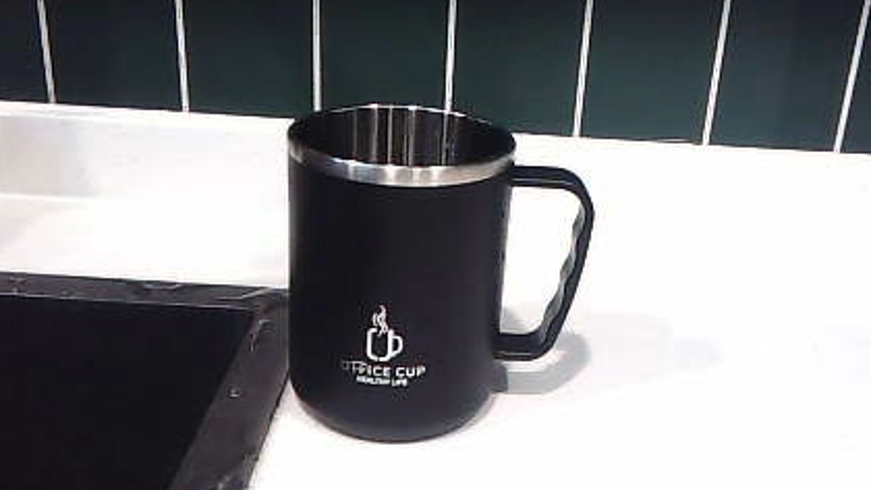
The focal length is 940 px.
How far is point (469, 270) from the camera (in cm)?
33.7
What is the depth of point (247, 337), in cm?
41.8
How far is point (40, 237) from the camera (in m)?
0.512
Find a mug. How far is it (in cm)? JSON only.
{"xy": [399, 283], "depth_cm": 32.7}
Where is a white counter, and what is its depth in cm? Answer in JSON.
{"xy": [791, 441], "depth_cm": 37.4}
